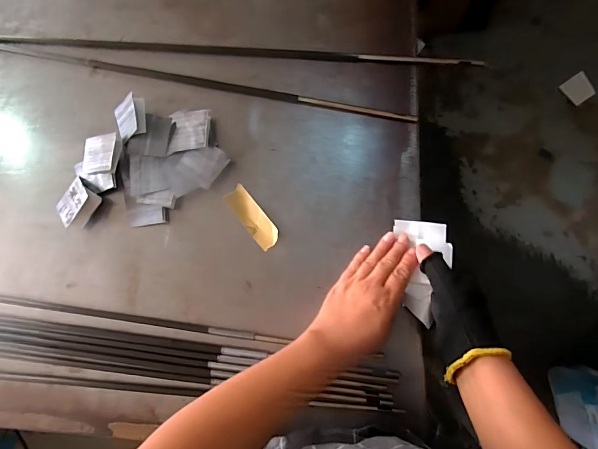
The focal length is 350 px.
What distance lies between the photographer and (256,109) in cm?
48.0

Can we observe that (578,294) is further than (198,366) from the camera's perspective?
Yes

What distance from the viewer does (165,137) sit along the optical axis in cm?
47.0

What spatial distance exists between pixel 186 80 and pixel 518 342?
136.6 cm

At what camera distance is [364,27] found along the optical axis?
0.475 m

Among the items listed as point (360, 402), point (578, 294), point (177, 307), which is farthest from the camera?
point (578, 294)

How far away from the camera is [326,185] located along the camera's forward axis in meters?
0.462

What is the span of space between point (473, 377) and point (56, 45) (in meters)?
0.685

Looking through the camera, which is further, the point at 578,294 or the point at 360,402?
the point at 578,294

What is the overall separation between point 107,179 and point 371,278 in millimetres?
373

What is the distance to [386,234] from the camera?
17.14 inches

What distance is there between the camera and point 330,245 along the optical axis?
17.62 inches

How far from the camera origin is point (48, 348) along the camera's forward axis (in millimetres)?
461

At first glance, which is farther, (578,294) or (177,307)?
(578,294)

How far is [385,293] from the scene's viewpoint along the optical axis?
0.377 meters

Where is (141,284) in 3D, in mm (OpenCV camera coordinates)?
(-209, 79, 460)

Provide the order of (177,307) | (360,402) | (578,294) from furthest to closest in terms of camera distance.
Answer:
(578,294) > (177,307) > (360,402)

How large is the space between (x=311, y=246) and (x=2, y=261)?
434 millimetres

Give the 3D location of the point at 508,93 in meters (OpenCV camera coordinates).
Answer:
(0.821, -0.514, 1.390)

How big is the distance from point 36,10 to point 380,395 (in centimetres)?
72.8

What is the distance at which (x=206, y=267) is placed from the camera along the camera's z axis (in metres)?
0.455

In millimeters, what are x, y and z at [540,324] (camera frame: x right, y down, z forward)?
(849, 353, 1247)

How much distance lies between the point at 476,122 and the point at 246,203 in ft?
4.059
